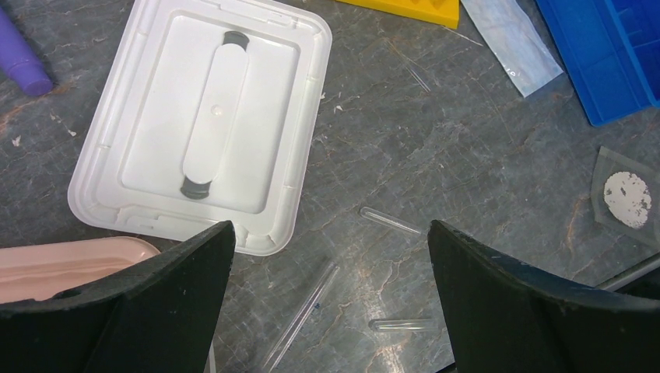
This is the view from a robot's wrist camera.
> Looking through the camera, which side of the white lid does the purple cylinder at (24, 61) sit on, left or right? Return JSON.
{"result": "left"}
> Would shifting the white lid to the left, in the camera's view, reduce its clearance from the purple cylinder at (24, 61)? Return JSON.
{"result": "yes"}
